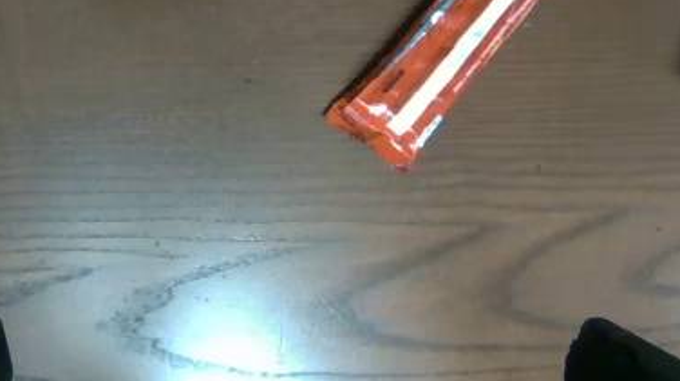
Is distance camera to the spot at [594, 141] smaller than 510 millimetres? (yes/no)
yes

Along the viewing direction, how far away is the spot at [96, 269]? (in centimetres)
28.4

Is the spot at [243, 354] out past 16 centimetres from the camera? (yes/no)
yes

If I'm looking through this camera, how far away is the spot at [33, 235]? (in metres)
0.271

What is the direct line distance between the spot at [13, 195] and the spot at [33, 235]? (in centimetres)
2.1

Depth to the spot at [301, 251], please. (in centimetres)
31.5

